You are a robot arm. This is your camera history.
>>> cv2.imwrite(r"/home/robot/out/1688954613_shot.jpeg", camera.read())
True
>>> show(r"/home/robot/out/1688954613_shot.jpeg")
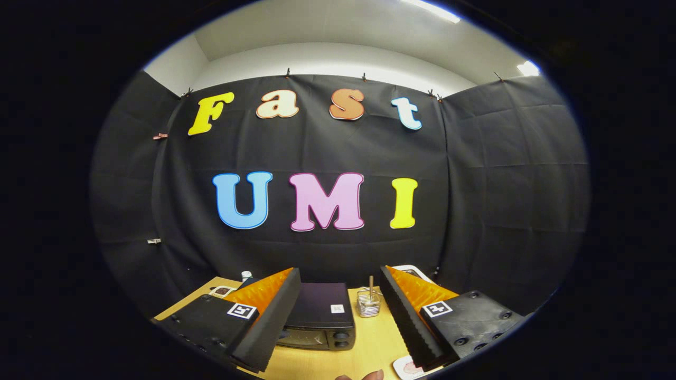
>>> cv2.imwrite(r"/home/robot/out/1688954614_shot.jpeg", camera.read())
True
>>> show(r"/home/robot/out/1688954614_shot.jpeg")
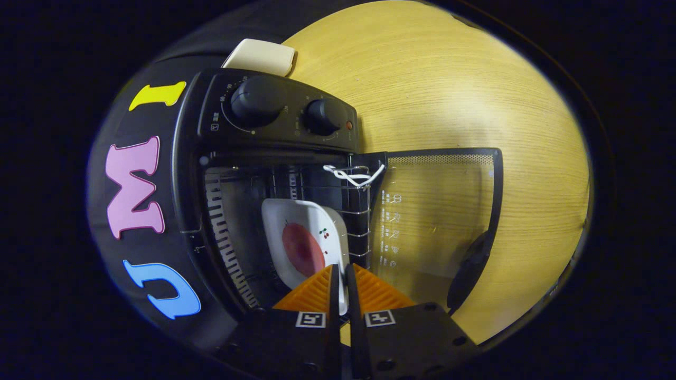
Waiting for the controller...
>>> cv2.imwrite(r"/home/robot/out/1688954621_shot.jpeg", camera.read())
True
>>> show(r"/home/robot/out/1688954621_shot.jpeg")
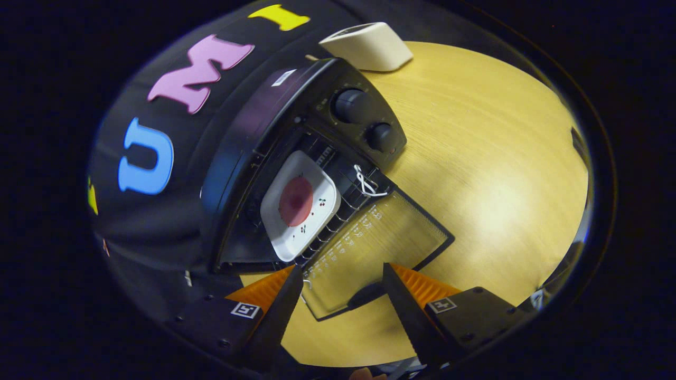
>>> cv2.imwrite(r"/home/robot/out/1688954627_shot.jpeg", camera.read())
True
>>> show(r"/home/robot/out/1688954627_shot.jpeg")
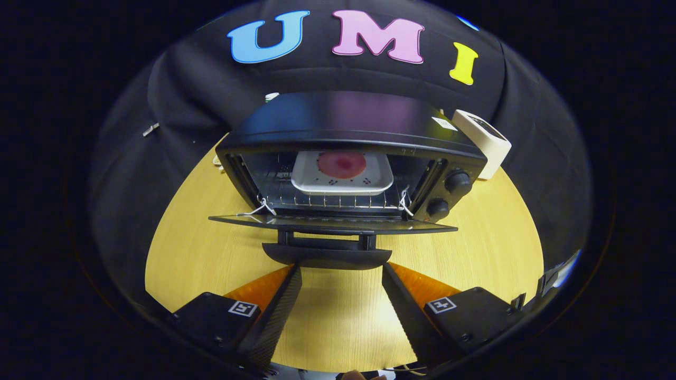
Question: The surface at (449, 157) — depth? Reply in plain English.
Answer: From the viewpoint of this photo, the surface at (449, 157) is 13.6 centimeters away.

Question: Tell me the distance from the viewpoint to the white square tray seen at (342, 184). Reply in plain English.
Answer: The photo places the white square tray seen at (342, 184) at a depth of 25.2 centimeters.

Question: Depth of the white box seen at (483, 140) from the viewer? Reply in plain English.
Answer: Along the camera's viewing axis, the white box seen at (483, 140) is 27.3 centimeters out.

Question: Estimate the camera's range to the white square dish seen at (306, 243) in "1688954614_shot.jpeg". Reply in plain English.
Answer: The distance between the lens and the white square dish seen at (306, 243) in "1688954614_shot.jpeg" is 18.8 centimeters.

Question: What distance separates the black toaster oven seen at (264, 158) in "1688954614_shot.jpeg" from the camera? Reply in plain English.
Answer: Measured from the camera, the black toaster oven seen at (264, 158) in "1688954614_shot.jpeg" is 11.1 centimeters away.

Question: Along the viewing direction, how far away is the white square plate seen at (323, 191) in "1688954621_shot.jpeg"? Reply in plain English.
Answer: From the lens, the white square plate seen at (323, 191) in "1688954621_shot.jpeg" is about 22.6 centimeters away.

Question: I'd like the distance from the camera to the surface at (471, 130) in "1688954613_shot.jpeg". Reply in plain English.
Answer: The surface at (471, 130) in "1688954613_shot.jpeg" lies at roughly 78.2 centimeters from the camera.

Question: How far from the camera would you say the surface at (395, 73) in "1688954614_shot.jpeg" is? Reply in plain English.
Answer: Seen from the camera, the surface at (395, 73) in "1688954614_shot.jpeg" lies at a depth of 13.6 centimeters.

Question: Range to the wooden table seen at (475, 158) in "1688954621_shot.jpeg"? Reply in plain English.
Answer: The photo places the wooden table seen at (475, 158) in "1688954621_shot.jpeg" at a depth of 15.8 centimeters.

